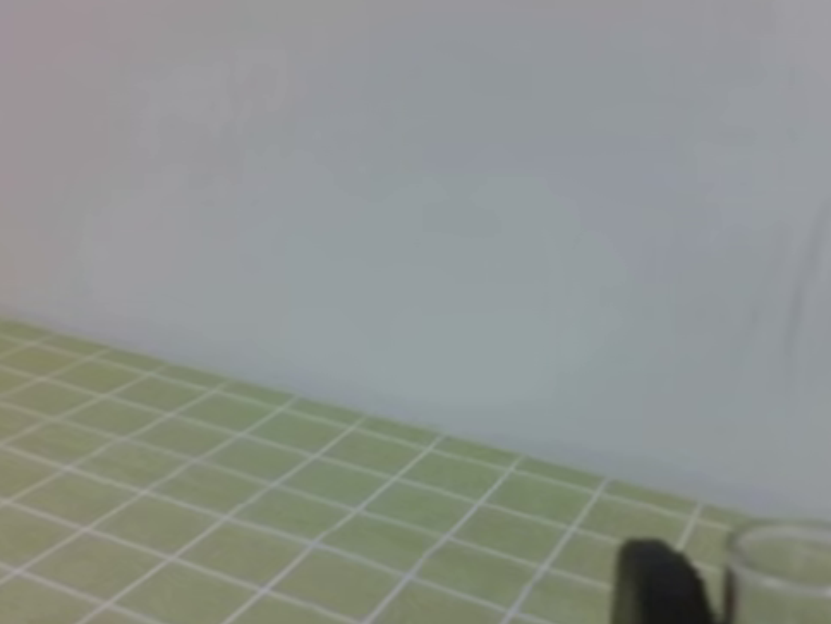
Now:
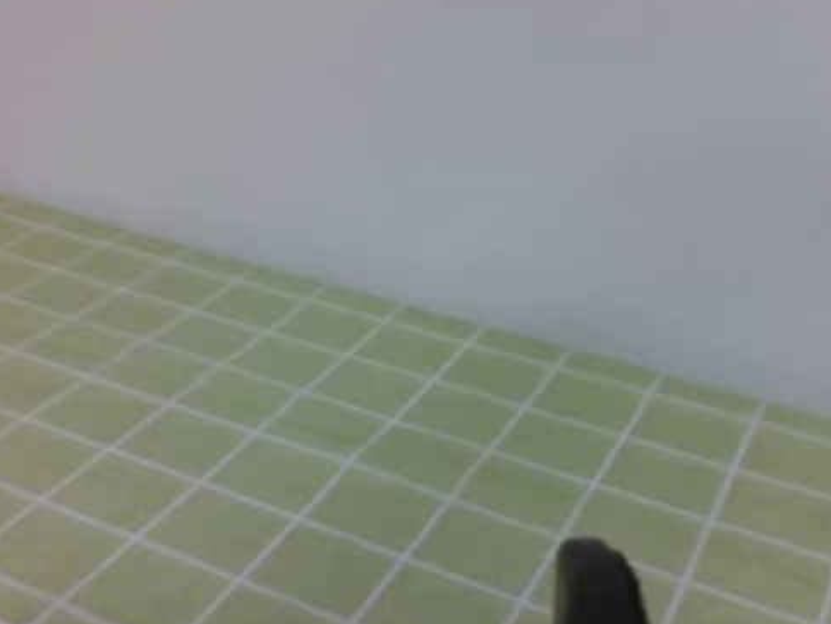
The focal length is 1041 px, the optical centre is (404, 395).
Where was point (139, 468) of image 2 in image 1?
[114, 545]
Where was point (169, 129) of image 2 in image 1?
[157, 255]
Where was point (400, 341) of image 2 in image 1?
[365, 445]
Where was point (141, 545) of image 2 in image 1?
[112, 610]
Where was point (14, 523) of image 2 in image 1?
out of view
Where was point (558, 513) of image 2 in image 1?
[509, 590]
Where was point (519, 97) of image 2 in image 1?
[475, 224]
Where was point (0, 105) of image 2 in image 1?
[0, 234]
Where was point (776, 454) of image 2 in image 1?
[713, 547]
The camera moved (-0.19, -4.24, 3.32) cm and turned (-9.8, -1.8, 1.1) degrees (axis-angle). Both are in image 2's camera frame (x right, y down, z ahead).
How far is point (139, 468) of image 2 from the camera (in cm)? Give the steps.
In image 1: (114, 545)
Lens distortion: small
Corrected for the turn = (114, 545) rotated by (9.8, 1.8, -1.1) degrees = (153, 371)
Disparity in y = 371 - 468 = -97 px
Pixels from centre = 371 - 395 = -24 px
Depth = (focal length · move down - pixels from centre · move ahead) / disparity = (1041 · (-4.24) - (-24) · 3.32) / (-97) = (-4413.84 - (-79.68)) / (-97) = -4334.16 / (-97) = 44.7 cm
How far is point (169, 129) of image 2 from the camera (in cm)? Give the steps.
In image 1: (157, 255)
Lens distortion: small
Corrected for the turn = (157, 255) rotated by (9.8, 1.8, -1.1) degrees = (178, 74)
Disparity in y = 74 - 129 = -55 px
Pixels from centre = 74 - 395 = -321 px
Depth = (focal length · move down - pixels from centre · move ahead) / disparity = (1041 · (-4.24) - (-321) · 3.32) / (-55) = (-4413.84 - (-1065.72)) / (-55) = -3348.12 / (-55) = 60.9 cm
